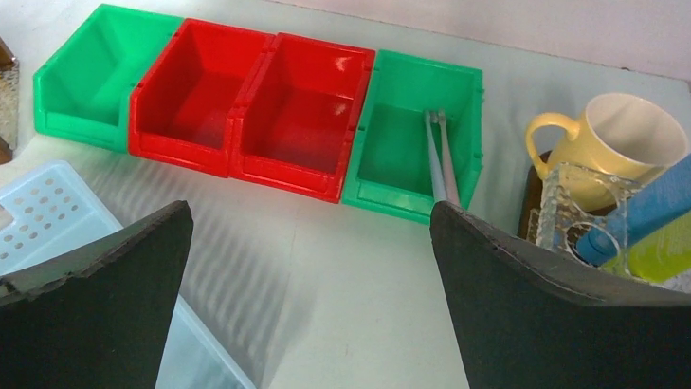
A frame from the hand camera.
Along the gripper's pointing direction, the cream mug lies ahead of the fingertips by 17.6 centimetres.
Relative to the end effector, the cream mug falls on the right.
